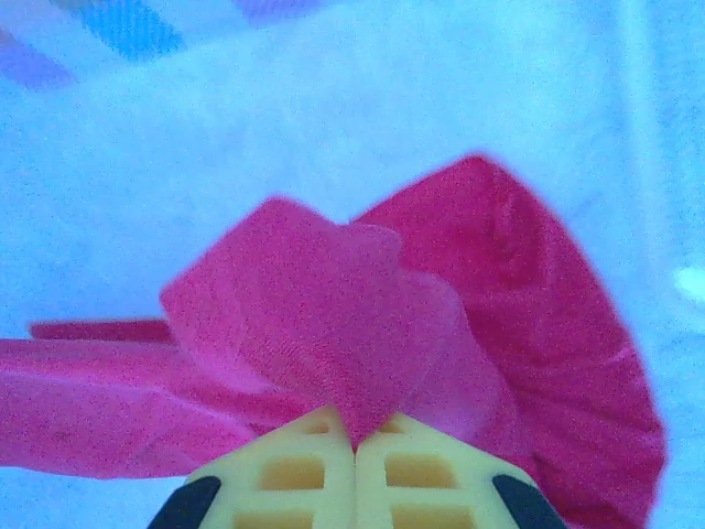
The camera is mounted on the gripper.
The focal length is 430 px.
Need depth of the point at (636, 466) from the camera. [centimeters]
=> 31 cm, roughly.
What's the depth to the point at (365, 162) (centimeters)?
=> Estimated at 42 cm.
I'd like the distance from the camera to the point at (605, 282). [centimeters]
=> Maybe 34 cm.
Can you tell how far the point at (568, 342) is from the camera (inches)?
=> Estimated at 13 in.
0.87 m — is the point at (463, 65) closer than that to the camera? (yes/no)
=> Yes.
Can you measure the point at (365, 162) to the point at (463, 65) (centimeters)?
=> Around 13 cm.
